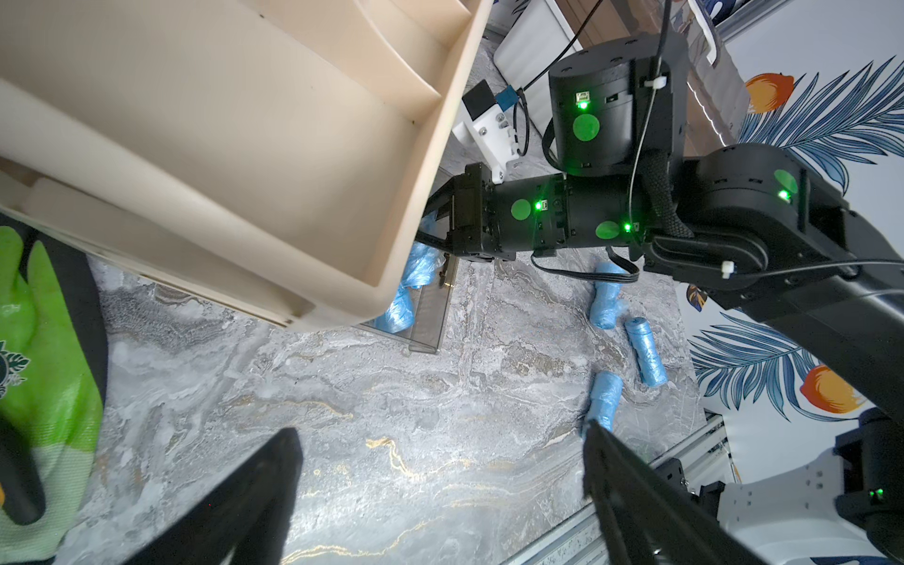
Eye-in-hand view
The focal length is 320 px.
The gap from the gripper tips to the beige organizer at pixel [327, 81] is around 16.4 cm.
